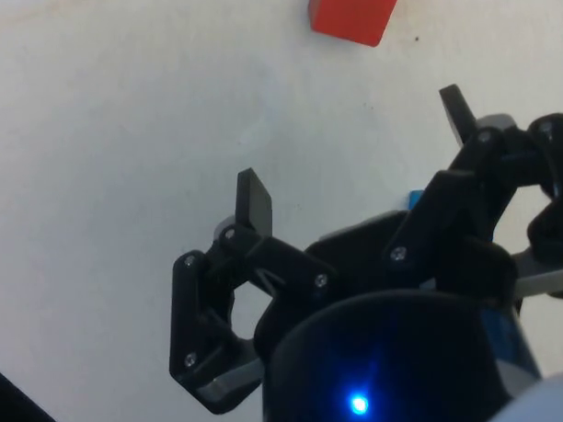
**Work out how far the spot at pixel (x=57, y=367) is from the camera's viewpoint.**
Approximately 665 millimetres.

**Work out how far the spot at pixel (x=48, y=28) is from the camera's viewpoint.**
Approximately 425 millimetres.

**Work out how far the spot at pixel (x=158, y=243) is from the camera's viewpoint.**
Approximately 553 millimetres.

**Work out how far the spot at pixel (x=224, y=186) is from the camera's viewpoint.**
Approximately 513 millimetres.

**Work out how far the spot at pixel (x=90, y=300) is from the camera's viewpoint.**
Approximately 599 millimetres.

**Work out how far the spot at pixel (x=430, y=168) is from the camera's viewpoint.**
Approximately 508 millimetres.

